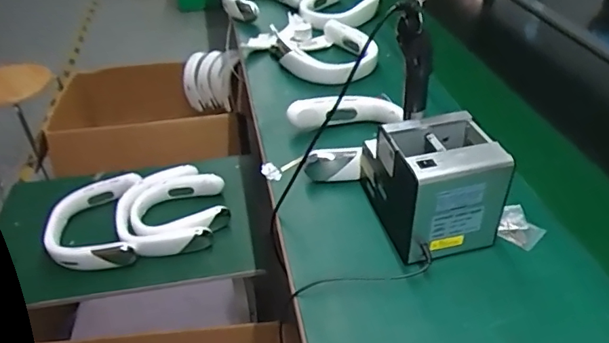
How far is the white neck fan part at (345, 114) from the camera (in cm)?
89.3
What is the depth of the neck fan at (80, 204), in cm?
105.8
